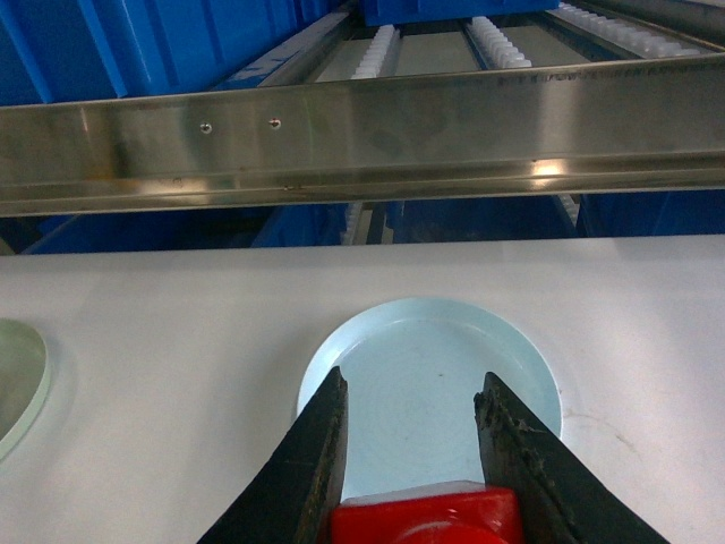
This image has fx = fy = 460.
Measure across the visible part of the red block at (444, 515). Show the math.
True size ≈ 3.1 cm
Edge pixels: (332, 515), (519, 515)
Apparent size = 519 - 332 = 187 px
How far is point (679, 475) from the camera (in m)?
0.289
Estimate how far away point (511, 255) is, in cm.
44.8
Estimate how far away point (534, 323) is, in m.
0.386
